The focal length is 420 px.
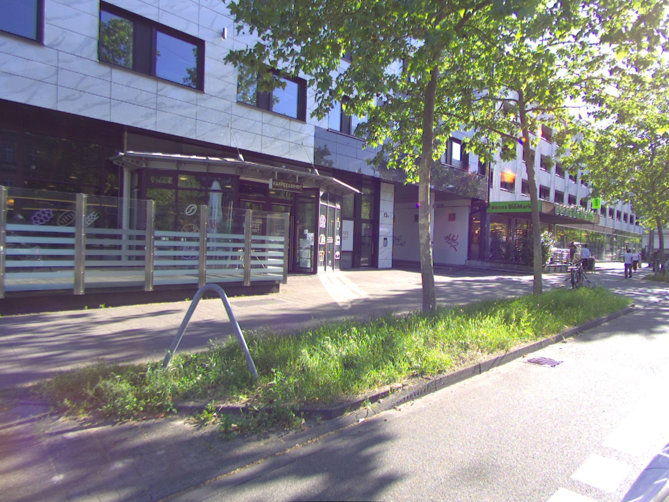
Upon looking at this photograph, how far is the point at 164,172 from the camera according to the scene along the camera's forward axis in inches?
481

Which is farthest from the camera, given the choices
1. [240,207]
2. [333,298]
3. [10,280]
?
[240,207]

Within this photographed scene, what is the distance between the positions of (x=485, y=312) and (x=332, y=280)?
23.6ft

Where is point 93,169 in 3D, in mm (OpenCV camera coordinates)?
(-7579, -2470, 13074)

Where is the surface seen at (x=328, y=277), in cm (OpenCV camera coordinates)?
(-20, 90, 1456)

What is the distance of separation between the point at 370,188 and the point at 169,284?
13229 mm

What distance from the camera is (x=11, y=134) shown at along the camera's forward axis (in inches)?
450

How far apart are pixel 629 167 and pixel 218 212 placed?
84.8 ft

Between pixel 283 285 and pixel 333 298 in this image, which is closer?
pixel 333 298

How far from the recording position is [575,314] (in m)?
8.19

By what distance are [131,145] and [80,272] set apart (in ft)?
16.0

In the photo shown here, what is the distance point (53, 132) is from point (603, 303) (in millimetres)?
14724

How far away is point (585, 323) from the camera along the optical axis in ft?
26.3

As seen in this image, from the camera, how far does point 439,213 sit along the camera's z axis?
28.3 m

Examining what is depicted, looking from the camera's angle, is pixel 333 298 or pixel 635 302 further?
pixel 635 302

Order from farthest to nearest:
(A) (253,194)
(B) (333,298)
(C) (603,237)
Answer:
(C) (603,237) > (A) (253,194) > (B) (333,298)

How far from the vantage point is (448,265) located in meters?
25.3

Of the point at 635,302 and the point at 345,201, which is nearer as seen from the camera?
the point at 635,302

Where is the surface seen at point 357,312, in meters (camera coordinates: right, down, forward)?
(0.46, 1.19, 8.43)

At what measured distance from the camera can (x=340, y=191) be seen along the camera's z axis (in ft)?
56.7

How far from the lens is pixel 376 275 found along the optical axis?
1622 cm

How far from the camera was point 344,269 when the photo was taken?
58.4ft

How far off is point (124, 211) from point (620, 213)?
63.8 m
